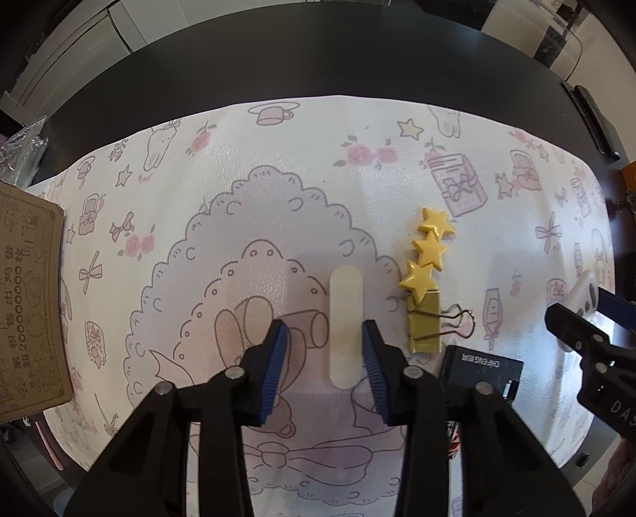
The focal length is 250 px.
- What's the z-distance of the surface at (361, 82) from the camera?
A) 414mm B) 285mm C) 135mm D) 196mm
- C) 135mm
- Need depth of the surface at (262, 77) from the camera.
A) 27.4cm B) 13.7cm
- B) 13.7cm
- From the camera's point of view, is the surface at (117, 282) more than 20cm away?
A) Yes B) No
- B) No
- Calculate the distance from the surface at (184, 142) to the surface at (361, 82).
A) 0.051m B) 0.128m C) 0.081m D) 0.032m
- B) 0.128m
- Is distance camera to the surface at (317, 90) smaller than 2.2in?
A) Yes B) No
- B) No
